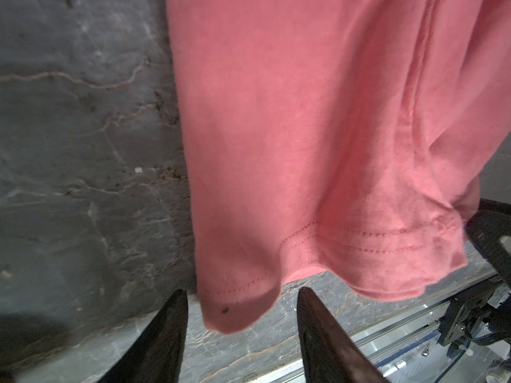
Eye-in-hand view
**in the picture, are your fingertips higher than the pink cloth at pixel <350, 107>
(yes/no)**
No.

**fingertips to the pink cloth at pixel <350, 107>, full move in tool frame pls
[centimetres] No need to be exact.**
Move the gripper 4 centimetres to the right, 7 centimetres up and 3 centimetres forward.

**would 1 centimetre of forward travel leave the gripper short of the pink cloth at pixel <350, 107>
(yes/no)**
Yes

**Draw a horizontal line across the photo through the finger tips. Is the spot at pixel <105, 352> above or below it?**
The spot at pixel <105, 352> appears below the finger tips in the photo.

